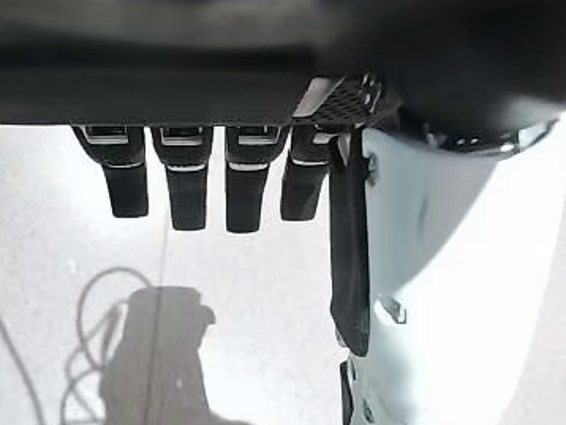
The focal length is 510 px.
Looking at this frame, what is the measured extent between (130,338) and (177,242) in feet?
0.394

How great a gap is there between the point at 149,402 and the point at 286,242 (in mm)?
233

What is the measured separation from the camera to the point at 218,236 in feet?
1.907

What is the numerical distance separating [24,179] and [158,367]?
0.268m

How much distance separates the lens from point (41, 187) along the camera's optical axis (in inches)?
22.23

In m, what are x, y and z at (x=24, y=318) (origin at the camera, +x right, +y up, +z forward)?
(-0.273, -0.111, 0.503)

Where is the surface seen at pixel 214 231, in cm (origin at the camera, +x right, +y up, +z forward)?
(-8.1, -2.2, 58.2)

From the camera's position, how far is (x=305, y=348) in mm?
548

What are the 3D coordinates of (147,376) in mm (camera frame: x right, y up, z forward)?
(-141, -171, 505)

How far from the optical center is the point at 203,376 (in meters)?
0.516

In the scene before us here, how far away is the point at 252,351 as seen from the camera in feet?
1.758

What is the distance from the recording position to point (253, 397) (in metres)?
0.518

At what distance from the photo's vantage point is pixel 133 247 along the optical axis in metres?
0.557

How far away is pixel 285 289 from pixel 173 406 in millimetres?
175

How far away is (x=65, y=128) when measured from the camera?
23.52 inches

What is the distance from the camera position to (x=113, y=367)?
501 mm

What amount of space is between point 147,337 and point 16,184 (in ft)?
0.774
